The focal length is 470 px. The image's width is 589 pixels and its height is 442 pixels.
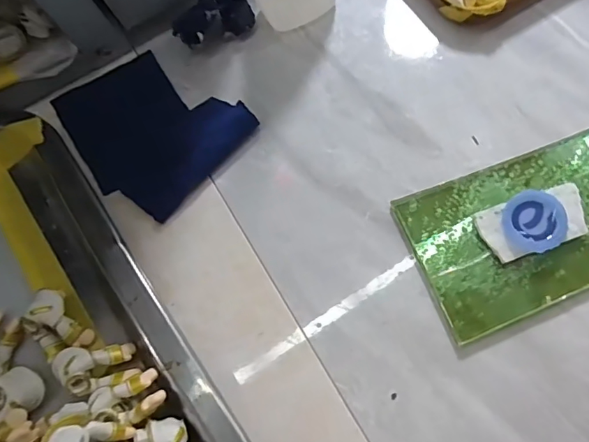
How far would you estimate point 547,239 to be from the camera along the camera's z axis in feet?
0.614

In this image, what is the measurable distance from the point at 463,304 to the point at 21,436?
17.5 centimetres

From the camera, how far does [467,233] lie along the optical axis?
7.88 inches

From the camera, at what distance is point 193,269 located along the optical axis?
22.6 centimetres

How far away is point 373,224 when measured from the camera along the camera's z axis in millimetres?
215

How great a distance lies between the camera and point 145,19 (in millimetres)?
262

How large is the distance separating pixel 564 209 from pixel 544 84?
0.072 metres

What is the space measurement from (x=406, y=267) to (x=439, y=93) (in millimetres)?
92

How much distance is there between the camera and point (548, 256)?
19.0cm

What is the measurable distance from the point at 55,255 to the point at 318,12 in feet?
0.588

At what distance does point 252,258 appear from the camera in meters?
0.221

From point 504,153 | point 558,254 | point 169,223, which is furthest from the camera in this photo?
point 169,223

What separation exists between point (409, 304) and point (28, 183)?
0.198m

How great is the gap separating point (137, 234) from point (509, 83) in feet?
0.645

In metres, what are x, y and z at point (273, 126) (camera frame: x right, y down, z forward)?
(-0.010, -0.048, 0.240)

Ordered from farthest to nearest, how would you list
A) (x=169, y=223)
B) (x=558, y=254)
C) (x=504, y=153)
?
1. (x=169, y=223)
2. (x=504, y=153)
3. (x=558, y=254)

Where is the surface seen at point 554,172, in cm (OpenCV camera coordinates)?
(11.9, -2.2, 20.1)

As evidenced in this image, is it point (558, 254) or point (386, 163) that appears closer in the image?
point (558, 254)

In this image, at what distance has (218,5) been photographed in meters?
0.247

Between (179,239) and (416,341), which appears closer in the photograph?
(416,341)

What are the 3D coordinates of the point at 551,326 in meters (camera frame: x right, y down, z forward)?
(0.108, 0.044, 0.185)

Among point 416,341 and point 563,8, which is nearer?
point 416,341

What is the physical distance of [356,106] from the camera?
23.6cm
